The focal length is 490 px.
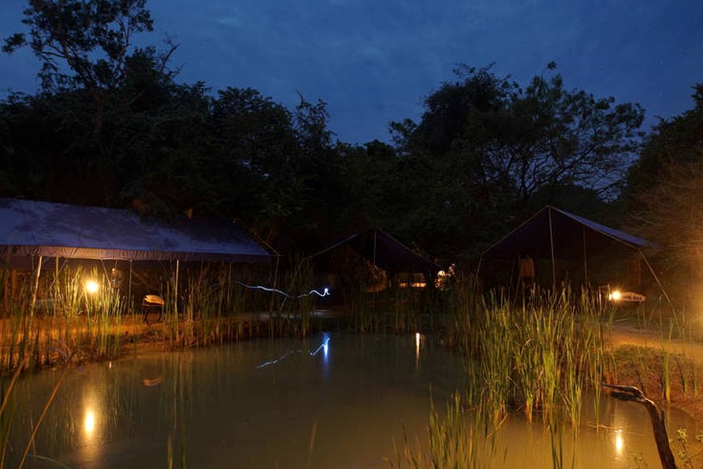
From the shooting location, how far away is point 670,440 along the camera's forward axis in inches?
158

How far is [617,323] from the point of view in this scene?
9.49 m

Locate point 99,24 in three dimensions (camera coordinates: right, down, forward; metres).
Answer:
(-6.75, -5.63, 12.64)

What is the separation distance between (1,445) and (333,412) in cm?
353

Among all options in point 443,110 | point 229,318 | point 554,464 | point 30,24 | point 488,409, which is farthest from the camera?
point 443,110

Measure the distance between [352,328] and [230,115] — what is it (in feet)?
20.1

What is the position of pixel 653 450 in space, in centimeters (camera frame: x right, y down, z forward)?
(229, 163, 382)

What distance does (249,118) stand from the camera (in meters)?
11.9

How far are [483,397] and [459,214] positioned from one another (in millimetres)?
9619

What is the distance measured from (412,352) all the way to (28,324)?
17.6 ft

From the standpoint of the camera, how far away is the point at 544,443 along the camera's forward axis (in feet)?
12.7

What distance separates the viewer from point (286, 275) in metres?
10.0

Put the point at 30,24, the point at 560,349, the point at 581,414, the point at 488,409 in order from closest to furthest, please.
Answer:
the point at 488,409, the point at 581,414, the point at 560,349, the point at 30,24

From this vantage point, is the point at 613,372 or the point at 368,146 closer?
the point at 613,372

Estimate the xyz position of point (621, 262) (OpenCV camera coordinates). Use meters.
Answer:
(6.95, 0.69, 12.74)

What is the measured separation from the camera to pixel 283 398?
5161 millimetres

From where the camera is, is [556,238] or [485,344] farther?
[556,238]

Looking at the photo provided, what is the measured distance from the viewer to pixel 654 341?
696 centimetres

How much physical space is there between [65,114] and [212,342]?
277 inches

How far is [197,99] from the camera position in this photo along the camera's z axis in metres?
13.0

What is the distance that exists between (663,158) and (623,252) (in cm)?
386

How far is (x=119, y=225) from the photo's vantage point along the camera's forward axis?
368 inches

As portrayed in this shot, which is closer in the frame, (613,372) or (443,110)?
(613,372)
